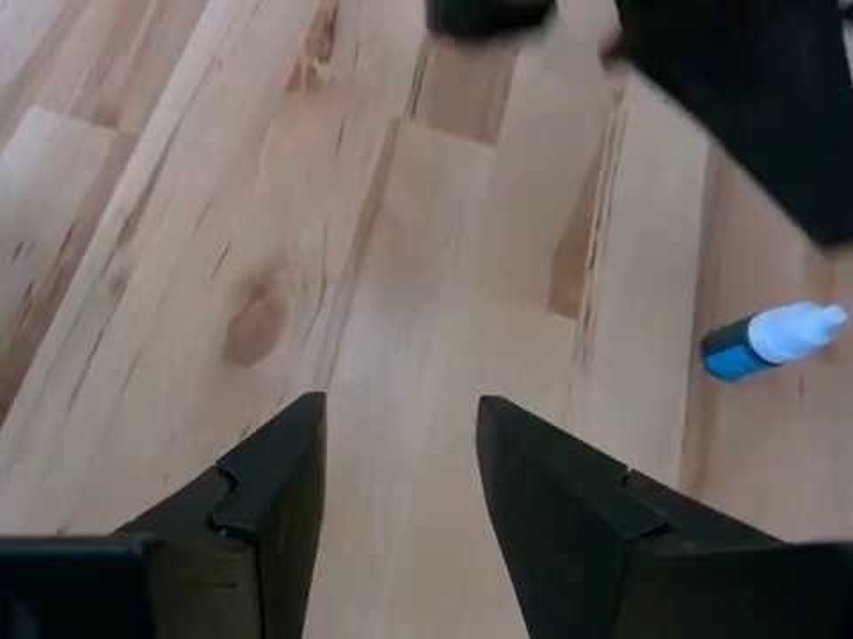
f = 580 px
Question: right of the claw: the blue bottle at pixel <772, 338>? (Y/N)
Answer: Y

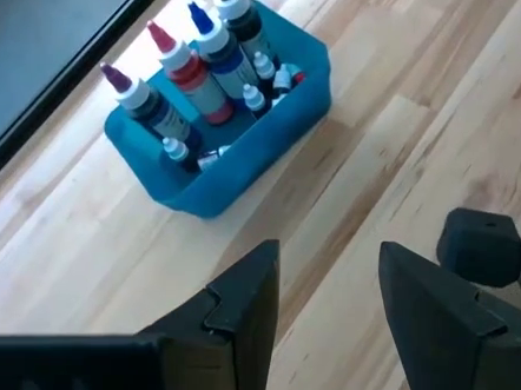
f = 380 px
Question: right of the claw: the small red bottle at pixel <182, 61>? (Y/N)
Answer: N

